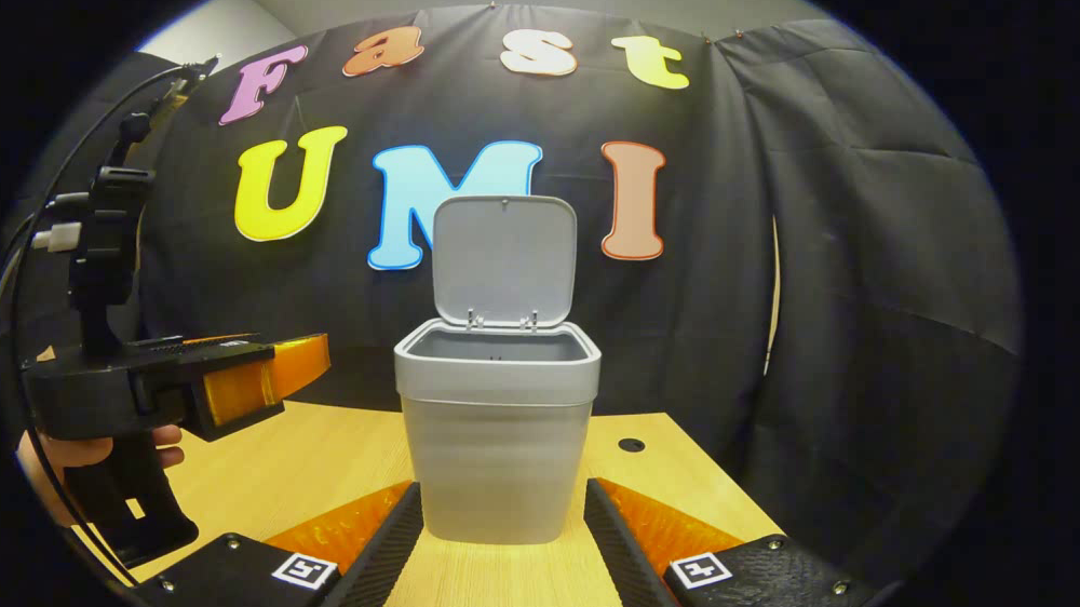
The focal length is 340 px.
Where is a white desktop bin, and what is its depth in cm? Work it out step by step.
Position in the image: (499, 379)
Edges: (395, 369), (598, 369)
Size in the image = 598 - 395 = 203 px
Actual size ≈ 17.8 cm
Distance = focal length · actual size / size in the image = 340 · 17.8 / 203 = 29.8 cm
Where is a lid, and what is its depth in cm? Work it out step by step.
Position in the image: (504, 233)
Edges: (433, 261), (575, 261)
Size in the image = 575 - 433 = 142 px
Actual size ≈ 18.3 cm
Distance = focal length · actual size / size in the image = 340 · 18.3 / 142 = 43.8 cm
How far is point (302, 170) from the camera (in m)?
0.543
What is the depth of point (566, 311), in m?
0.450
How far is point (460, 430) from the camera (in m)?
0.300
